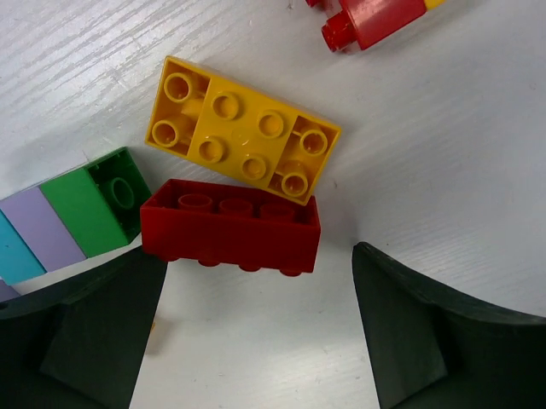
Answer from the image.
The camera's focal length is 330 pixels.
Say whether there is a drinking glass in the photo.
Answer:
No, there is no drinking glass in the photo.
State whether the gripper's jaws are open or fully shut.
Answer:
Open
Estimate how far the red brick seen at [231, 225] lies from the yellow brick seen at [243, 128] in the physical scene.
Answer:
~0.033 metres
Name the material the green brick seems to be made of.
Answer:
Plastic
Identify whichever of the spot at pixel [418, 227] and the red brick seen at [231, 225] lies farther from the camera.
Answer:
The spot at pixel [418, 227]
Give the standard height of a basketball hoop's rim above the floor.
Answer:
10 feet (about 3.05 m)
How far is the spot at pixel [62, 295] from the spot at pixel [151, 183]?
Answer:
~0.067 metres
More than 0.09 metres between the camera and the yellow brick seen at [243, 128]? Reply YES or NO.
Answer:
YES
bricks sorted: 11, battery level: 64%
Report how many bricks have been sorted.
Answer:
11 bricks have been sorted.
